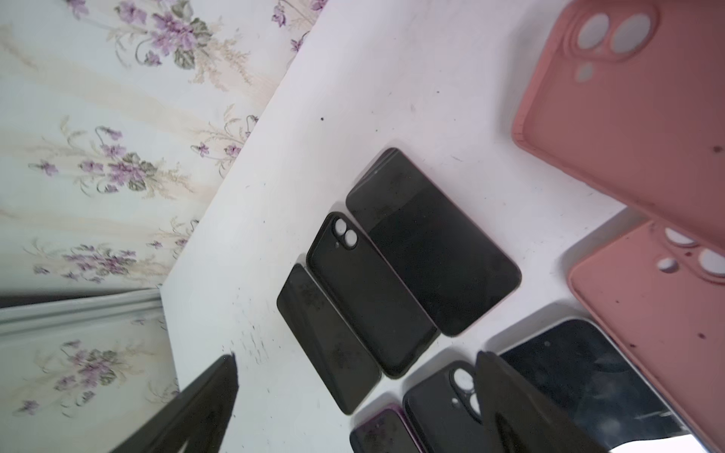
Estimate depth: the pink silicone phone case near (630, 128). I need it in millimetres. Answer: I'd say 124 mm.
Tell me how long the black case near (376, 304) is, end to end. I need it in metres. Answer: About 0.154 m, I think.
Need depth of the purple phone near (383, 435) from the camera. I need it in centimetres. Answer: 22.4 cm.
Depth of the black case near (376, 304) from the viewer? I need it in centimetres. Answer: 24.2 cm, roughly.
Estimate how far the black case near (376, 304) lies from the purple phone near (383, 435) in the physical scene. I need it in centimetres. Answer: Roughly 10.4 cm in a straight line.
